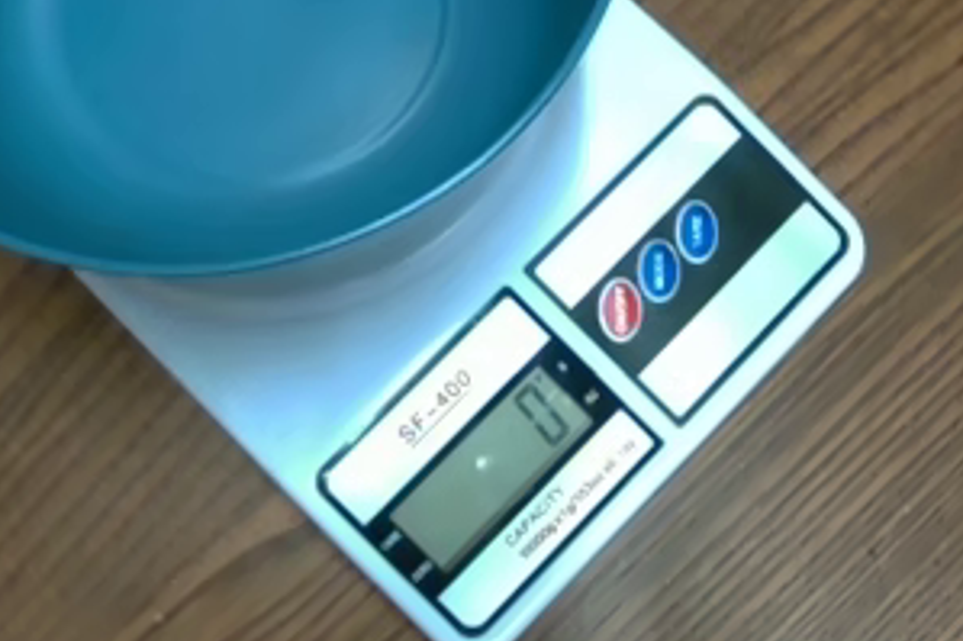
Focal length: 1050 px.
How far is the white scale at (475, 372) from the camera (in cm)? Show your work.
True size ~ 15.0 cm
Opposite edges: (276, 478), (703, 67)
Size in pixels = sqrt((703 - 276)**2 + (478 - 67)**2) = 593 px
Distance = focal length * true size / size in pixels = 1050 * 15.0 / 593 = 26.6 cm
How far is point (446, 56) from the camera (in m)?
0.257
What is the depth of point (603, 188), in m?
0.265
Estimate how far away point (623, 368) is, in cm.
26.2
